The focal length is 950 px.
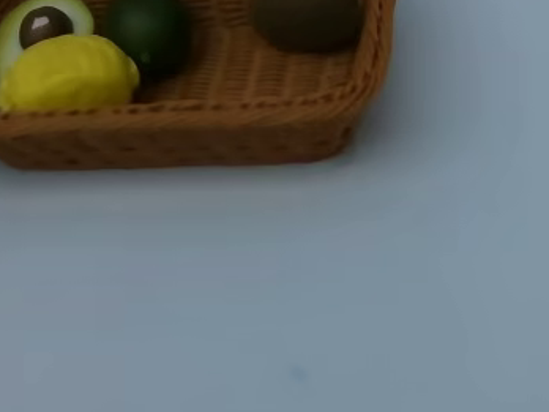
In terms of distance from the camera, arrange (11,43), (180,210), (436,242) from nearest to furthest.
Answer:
(436,242) < (180,210) < (11,43)

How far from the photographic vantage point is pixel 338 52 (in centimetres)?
67.8

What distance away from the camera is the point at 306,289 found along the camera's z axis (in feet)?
1.73

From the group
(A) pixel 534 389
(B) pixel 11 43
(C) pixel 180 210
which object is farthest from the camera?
(B) pixel 11 43

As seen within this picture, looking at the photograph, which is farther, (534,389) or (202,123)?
(202,123)

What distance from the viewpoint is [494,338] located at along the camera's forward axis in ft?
1.58

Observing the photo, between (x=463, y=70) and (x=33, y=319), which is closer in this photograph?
(x=33, y=319)

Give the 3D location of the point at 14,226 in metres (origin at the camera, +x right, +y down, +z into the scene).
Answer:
(-0.162, 0.013, 0.608)

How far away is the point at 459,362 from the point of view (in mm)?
475

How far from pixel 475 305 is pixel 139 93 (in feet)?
0.99

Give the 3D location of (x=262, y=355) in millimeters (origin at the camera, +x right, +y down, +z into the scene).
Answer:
(-6, 79, 500)

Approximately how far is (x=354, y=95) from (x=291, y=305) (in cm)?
12.5

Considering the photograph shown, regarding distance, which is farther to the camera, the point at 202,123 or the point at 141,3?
the point at 141,3

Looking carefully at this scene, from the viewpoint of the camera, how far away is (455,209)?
55.3 centimetres

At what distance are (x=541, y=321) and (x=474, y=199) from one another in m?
0.10

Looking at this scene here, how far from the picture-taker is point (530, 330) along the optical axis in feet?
1.58

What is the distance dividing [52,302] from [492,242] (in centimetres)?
25.4

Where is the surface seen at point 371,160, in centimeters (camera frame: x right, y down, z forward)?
(6.1, -2.9, 59.6)

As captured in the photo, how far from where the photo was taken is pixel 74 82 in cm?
60.7

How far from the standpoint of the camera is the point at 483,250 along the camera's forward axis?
52.6 cm

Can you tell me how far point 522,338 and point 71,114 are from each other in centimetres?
29.1

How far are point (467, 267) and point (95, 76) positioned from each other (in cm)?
26.6

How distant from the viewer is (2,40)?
0.67 meters
